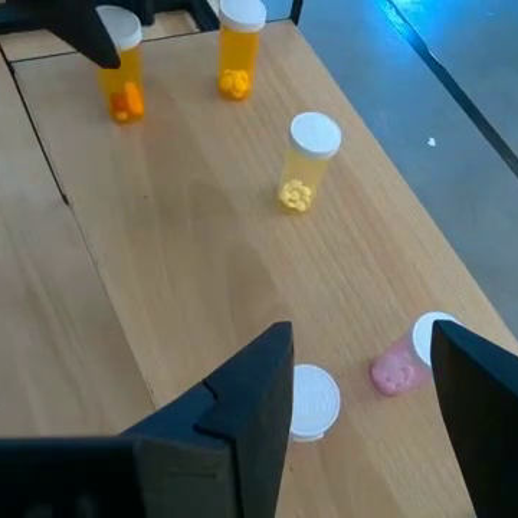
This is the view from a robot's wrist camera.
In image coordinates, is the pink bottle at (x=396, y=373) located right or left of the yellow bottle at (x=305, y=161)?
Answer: Right
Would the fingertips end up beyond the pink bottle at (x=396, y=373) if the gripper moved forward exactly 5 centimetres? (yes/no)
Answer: No
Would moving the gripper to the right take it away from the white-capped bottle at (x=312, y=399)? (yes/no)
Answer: Yes
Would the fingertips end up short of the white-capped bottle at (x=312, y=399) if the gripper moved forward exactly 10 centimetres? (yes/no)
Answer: No
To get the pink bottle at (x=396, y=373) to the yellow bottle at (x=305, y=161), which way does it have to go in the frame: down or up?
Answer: Up
